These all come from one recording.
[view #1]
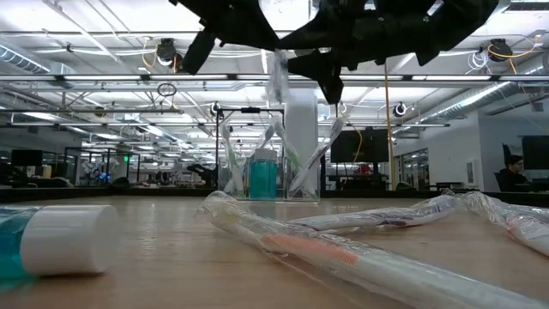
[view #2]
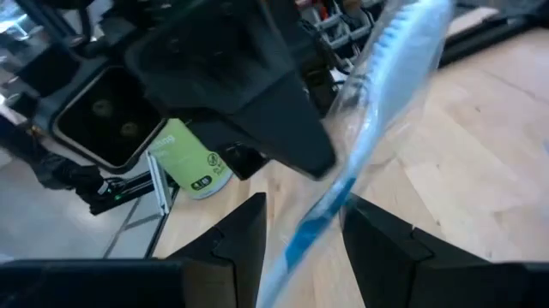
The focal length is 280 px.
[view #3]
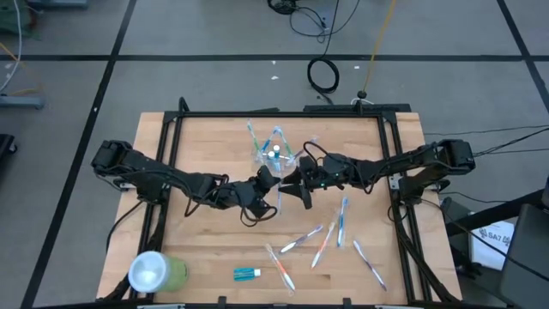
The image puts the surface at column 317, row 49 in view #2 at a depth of 473 millimetres.
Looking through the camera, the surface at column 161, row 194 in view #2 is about 560 millimetres away.
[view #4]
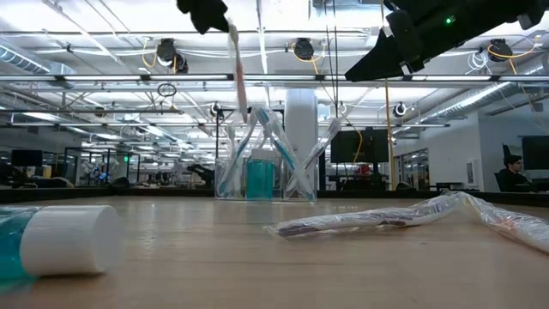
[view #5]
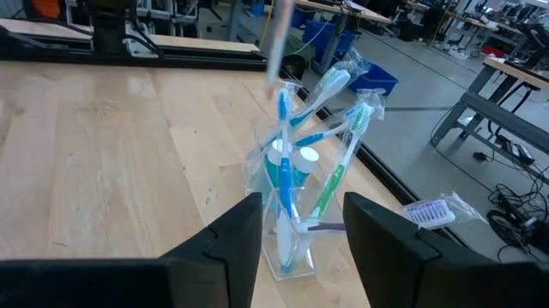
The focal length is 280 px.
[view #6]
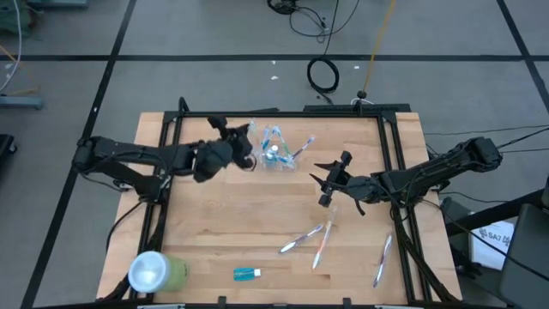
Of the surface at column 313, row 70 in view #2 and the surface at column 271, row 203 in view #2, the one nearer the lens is the surface at column 271, row 203 in view #2.
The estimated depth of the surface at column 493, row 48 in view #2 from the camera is 467 millimetres.
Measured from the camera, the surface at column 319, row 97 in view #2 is 520 millimetres away.
